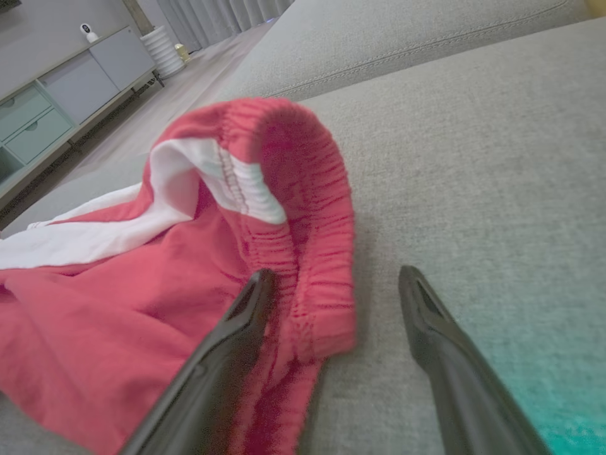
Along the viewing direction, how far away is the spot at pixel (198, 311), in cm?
Somewhere near 11.2 cm.
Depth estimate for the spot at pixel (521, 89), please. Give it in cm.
That's 14.9 cm.
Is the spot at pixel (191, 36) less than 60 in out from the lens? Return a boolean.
false
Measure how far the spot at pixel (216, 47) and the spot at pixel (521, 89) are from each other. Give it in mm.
Somewhere around 3768 mm.
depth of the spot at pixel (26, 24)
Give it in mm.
Around 2298 mm.
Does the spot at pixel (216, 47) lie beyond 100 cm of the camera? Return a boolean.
true
